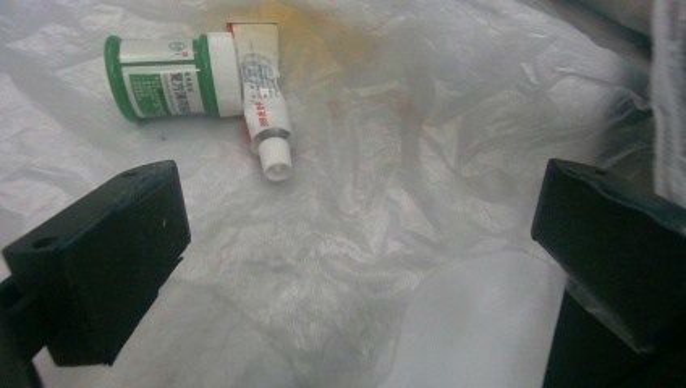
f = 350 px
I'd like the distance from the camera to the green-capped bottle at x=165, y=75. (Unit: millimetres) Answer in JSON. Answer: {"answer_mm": 158}
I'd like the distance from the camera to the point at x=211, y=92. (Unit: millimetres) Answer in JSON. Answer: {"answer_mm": 168}
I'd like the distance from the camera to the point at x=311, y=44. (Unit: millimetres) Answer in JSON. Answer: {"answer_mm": 231}
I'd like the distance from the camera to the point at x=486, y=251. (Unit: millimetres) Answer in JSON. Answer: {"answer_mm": 170}
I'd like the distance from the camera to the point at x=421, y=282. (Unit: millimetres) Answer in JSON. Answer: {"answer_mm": 156}
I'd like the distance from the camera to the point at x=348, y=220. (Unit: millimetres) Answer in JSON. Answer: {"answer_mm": 167}
